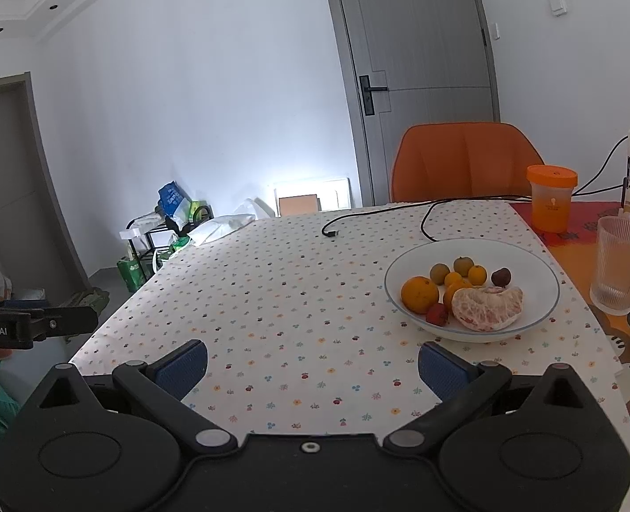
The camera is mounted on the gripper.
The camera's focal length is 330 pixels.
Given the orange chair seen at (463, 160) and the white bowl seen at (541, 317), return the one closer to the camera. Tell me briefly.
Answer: the white bowl
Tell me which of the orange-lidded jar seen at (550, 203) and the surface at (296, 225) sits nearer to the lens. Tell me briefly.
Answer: That would be the orange-lidded jar seen at (550, 203).
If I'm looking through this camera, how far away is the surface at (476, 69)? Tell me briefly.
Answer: About 59.8 in.
